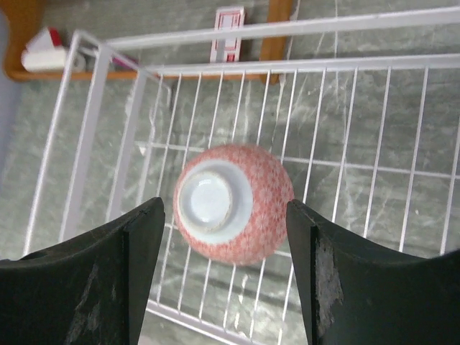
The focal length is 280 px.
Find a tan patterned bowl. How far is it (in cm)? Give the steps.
Position in the image: (233, 190)
Endpoints: (221, 261), (242, 146)
Apparent size = sqrt((242 - 221)^2 + (261 - 146)^2) = 117 px
True size ≈ 9.8 cm
Distance from the camera = focal length * true size / apparent size = 280 * 9.8 / 117 = 23.5 cm
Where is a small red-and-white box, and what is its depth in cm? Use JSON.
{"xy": [228, 17], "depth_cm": 32.4}
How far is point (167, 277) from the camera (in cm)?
34.8
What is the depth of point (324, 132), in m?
0.291
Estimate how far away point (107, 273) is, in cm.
8.1
